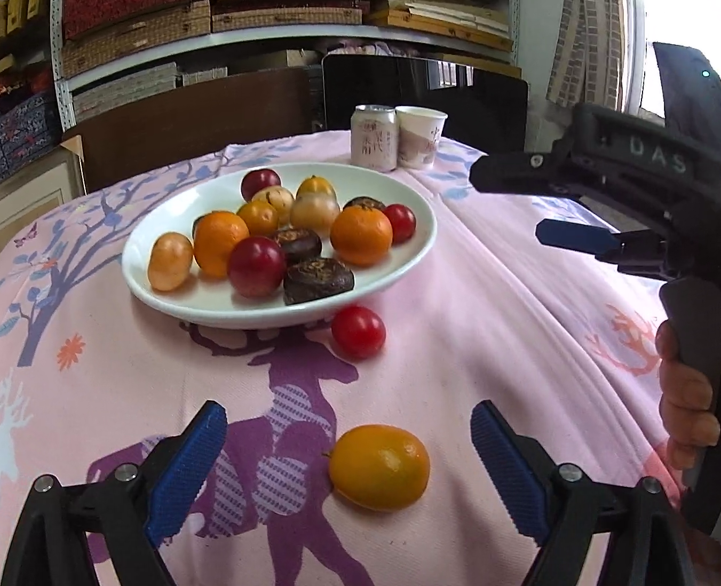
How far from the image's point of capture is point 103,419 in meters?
0.136

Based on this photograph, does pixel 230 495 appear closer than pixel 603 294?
Yes

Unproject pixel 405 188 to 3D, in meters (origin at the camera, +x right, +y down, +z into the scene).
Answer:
(0.043, -0.099, 0.299)

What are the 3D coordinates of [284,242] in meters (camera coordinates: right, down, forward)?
(-0.053, -0.036, 0.224)

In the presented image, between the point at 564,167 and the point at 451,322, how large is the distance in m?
0.131

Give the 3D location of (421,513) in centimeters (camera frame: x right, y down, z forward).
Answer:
(2.8, 9.4, 11.7)

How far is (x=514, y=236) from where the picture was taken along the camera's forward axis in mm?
297

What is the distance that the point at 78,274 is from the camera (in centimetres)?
24.0

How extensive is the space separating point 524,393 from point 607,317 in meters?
0.125

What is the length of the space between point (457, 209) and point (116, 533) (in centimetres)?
36.5

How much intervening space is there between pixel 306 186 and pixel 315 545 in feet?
0.881

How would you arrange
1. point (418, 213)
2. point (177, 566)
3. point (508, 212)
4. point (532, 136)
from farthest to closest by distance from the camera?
point (532, 136) → point (508, 212) → point (418, 213) → point (177, 566)

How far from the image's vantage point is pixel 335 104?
0.986m

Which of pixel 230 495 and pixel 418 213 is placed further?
pixel 418 213

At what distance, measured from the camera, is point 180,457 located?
0.245 feet

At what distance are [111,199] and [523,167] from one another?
1.727 ft

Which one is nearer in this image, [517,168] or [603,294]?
[517,168]

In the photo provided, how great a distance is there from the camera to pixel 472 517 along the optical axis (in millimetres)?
114

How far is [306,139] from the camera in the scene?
555mm

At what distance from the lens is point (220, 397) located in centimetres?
15.8

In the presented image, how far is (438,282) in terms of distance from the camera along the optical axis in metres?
0.243

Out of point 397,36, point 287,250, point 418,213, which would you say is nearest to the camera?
point 287,250

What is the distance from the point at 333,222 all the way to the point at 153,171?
17.26 inches
